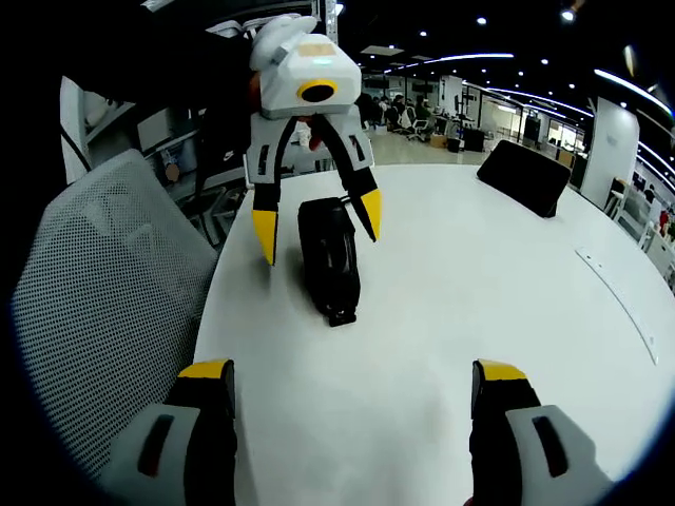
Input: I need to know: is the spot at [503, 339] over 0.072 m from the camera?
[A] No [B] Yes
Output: B
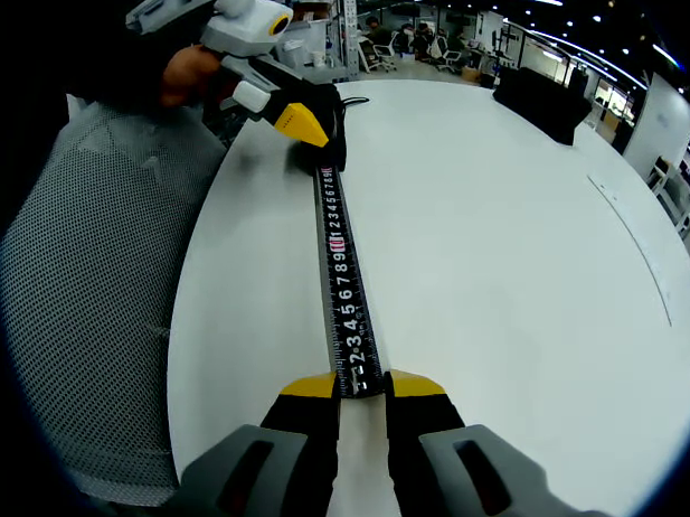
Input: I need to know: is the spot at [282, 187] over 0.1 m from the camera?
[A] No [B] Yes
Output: B
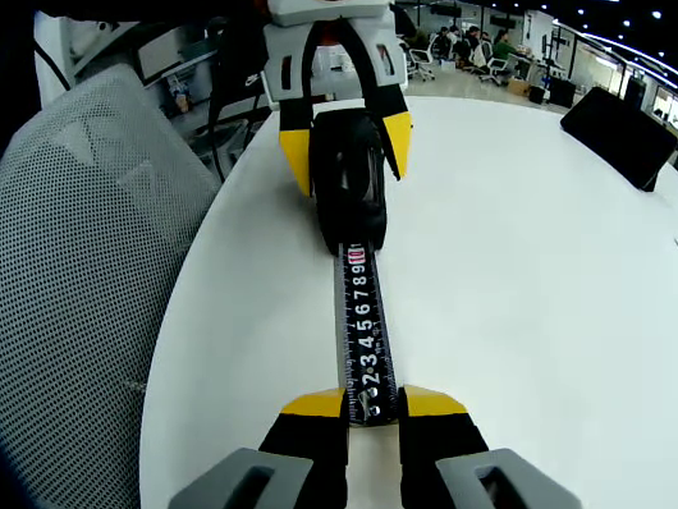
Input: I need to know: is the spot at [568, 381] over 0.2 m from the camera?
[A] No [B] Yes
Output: A
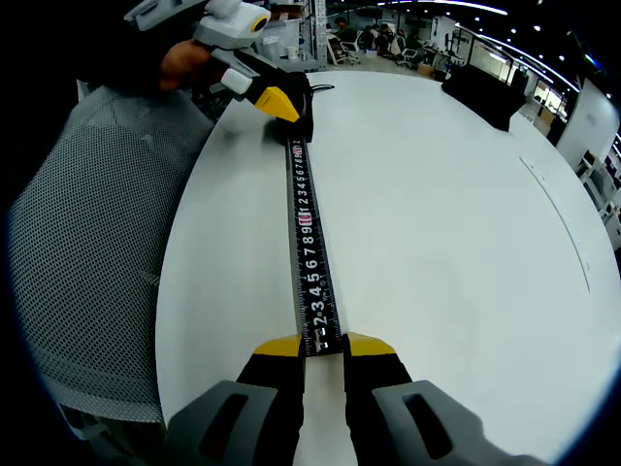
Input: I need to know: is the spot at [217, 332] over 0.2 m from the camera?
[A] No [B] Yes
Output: A
